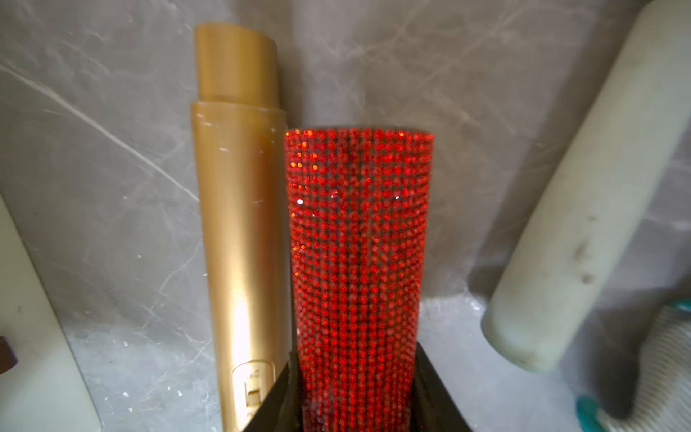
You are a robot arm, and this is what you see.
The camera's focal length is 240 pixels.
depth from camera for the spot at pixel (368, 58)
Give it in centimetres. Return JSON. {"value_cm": 8.7}
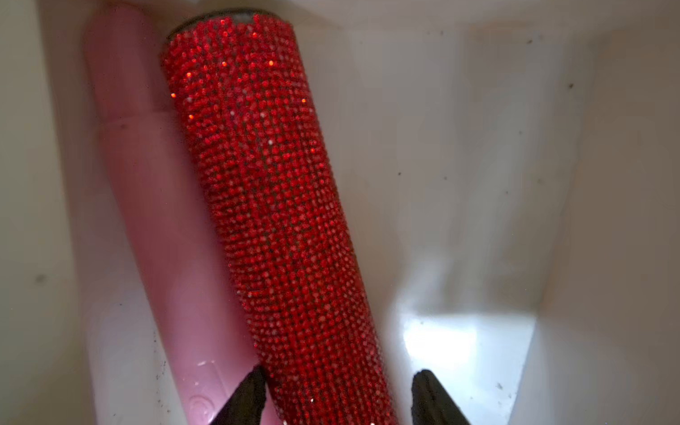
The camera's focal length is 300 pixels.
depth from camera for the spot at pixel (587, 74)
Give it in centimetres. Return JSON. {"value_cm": 9.3}
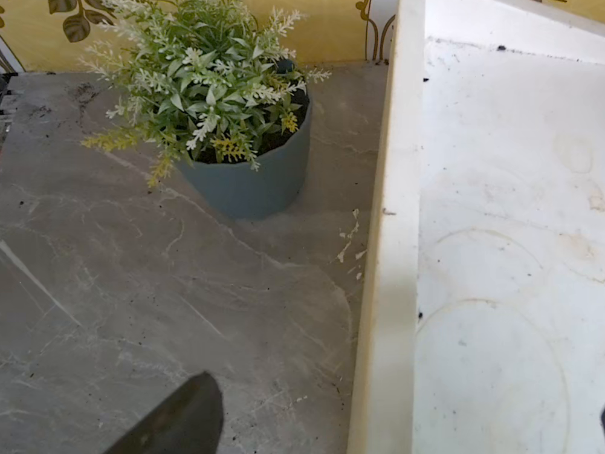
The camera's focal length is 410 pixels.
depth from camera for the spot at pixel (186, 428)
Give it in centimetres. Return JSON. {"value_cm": 9.9}
